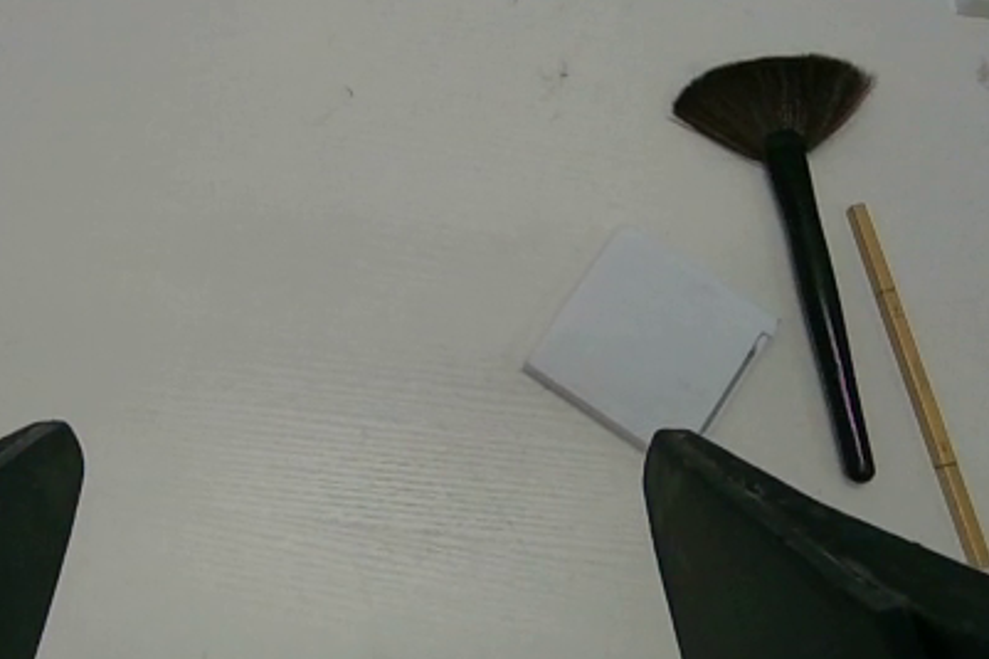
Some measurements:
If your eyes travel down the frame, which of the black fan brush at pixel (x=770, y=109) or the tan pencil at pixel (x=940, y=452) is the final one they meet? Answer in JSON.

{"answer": "the tan pencil"}

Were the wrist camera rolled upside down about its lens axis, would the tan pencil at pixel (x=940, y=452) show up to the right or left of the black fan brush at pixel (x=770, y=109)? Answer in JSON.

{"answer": "left"}

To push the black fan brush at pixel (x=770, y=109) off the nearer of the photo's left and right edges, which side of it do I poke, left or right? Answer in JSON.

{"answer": "left"}

